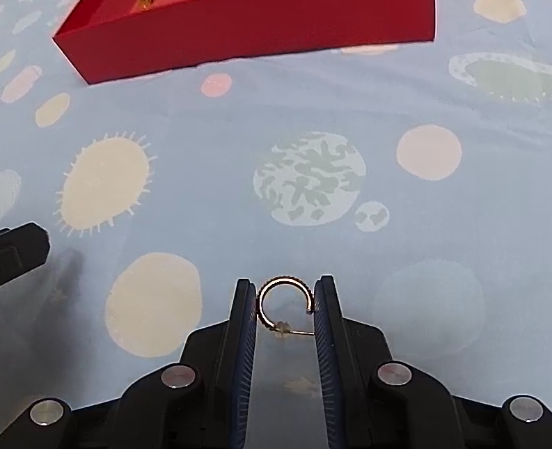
| the spot at pixel column 484, row 110 depth | 185 millimetres |
| the spot at pixel column 183, row 221 depth estimate | 201 millimetres |
| sensor-to-spot at pixel column 110, row 35 distance | 237 millimetres |
| more remote of the spot at pixel column 65, row 292 and the spot at pixel column 249, row 73 | The spot at pixel column 249, row 73 |
| the spot at pixel column 182, row 43 range from camera | 240 millimetres |
| camera range to the spot at pixel column 173, row 232 | 200 millimetres |
